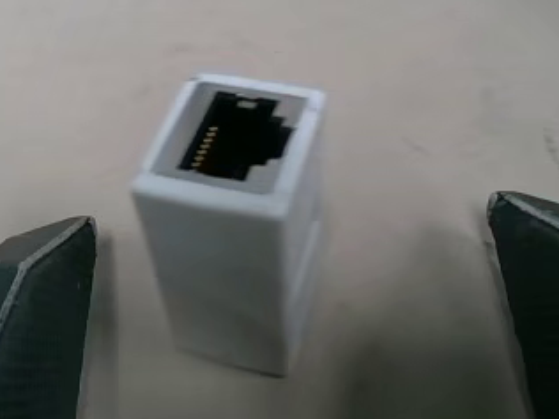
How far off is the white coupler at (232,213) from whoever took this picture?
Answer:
77 mm
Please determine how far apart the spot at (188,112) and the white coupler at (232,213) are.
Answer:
17 mm
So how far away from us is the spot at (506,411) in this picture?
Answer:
92 mm
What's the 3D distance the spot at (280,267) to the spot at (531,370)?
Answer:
34 mm
